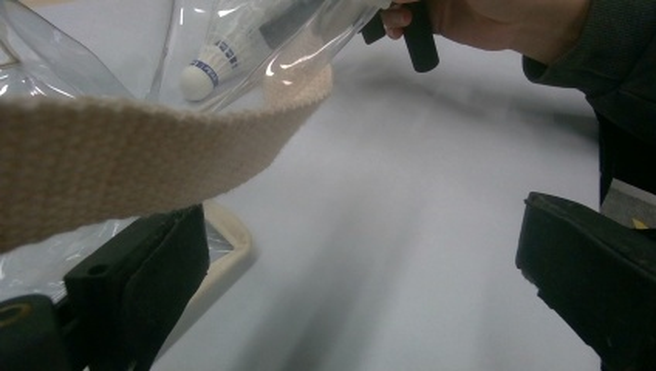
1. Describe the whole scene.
A clear plastic bag with a woven beige strap is on a pale surface, and a white shuttlecock with a blue band shows through the plastic. A person's hand reaches in from the top, near a dark object. Two dark gripper fingers frame the view at the left and right.
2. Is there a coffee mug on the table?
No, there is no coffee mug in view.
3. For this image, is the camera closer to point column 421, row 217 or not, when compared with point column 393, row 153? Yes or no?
Yes
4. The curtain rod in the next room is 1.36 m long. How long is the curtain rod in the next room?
The curtain rod in the next room is 1.36 m long.
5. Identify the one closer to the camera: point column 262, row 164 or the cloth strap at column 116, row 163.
The cloth strap at column 116, row 163
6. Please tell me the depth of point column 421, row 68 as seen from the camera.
30.3 centimeters
